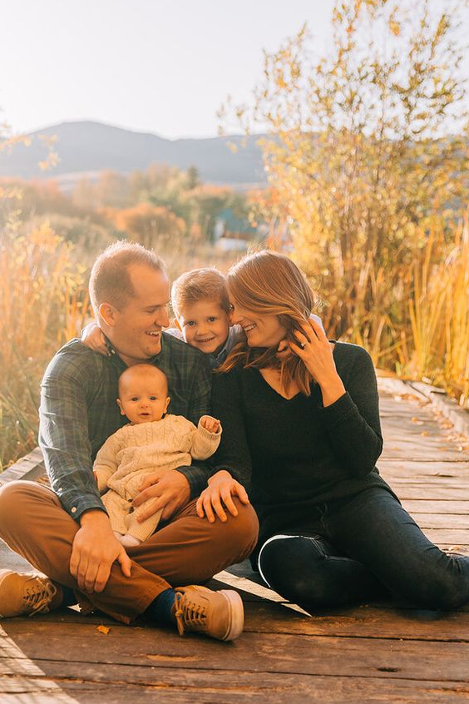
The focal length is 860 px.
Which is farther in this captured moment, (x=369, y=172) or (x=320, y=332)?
(x=369, y=172)

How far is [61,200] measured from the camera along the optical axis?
2758 cm

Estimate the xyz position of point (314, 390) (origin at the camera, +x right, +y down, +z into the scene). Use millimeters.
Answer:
(266, 128, 2878)

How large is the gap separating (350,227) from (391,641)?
6092 mm

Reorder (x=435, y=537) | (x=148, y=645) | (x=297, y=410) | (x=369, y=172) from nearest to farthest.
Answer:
1. (x=148, y=645)
2. (x=297, y=410)
3. (x=435, y=537)
4. (x=369, y=172)

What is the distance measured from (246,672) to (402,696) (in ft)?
1.29

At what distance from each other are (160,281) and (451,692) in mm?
1489

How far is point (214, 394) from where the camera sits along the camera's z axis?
296 cm

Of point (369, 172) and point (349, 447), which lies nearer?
point (349, 447)

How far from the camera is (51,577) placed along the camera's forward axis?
2.58 m

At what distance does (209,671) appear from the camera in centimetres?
224

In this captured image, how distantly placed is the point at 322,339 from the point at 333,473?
0.45m

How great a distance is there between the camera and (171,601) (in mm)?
2488

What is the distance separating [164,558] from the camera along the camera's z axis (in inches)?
102

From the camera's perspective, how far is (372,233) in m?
8.06

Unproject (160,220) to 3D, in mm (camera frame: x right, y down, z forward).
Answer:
(-2144, -3796, 24825)

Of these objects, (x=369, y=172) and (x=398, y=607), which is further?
(x=369, y=172)

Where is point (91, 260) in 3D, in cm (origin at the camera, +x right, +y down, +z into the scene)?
(-177, -113, 1060)

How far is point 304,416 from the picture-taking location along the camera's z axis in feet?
9.43

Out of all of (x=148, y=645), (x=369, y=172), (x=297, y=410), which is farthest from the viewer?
(x=369, y=172)

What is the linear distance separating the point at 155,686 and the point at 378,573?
891 mm

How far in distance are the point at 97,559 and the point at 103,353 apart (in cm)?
77

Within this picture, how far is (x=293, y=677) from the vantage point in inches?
87.2
